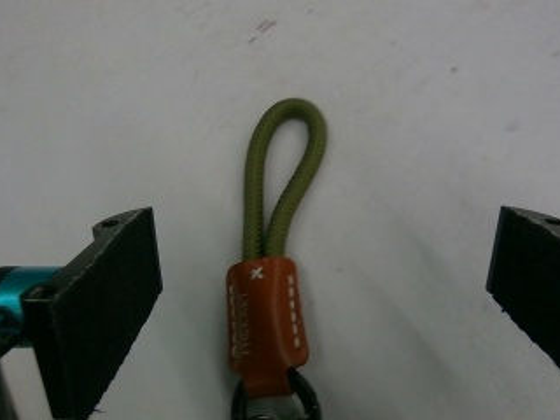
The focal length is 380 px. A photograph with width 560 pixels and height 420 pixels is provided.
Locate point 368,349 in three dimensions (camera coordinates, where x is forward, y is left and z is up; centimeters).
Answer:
(11.8, -2.7, -4.3)

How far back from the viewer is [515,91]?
0.141 m

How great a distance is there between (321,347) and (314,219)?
0.043m

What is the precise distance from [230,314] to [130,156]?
0.083 meters

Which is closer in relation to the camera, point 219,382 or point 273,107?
point 219,382

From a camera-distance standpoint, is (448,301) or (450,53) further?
(450,53)

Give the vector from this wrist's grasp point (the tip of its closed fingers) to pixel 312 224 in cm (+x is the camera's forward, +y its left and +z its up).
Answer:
(2.3, -0.2, 0.1)

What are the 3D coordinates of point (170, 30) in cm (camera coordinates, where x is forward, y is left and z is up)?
(18.3, 5.3, 8.6)

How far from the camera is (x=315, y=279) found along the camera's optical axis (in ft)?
0.421

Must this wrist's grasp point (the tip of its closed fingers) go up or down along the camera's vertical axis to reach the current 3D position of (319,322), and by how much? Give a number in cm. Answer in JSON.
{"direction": "down", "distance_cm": 3.0}

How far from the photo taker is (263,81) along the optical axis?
0.162 m

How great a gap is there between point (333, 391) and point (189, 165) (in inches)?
3.84

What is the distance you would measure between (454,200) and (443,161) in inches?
0.60

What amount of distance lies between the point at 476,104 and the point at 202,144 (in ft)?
0.353

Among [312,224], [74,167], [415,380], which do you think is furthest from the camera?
[74,167]

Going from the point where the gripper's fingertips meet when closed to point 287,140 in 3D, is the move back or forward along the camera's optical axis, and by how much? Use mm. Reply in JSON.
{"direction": "forward", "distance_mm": 38}

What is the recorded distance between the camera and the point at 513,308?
0.281ft

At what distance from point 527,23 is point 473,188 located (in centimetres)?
7.8

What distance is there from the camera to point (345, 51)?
0.161 m

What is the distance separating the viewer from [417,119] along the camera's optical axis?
0.471 ft

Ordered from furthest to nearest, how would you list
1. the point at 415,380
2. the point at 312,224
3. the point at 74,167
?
the point at 74,167
the point at 312,224
the point at 415,380

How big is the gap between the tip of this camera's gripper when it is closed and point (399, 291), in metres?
0.036

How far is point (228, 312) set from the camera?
0.121 metres

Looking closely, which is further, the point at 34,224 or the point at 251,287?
the point at 34,224

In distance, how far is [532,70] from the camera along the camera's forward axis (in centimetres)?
14.3

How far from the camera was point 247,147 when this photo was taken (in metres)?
0.152

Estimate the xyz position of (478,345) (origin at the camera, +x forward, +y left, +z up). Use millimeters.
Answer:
(113, -59, -41)
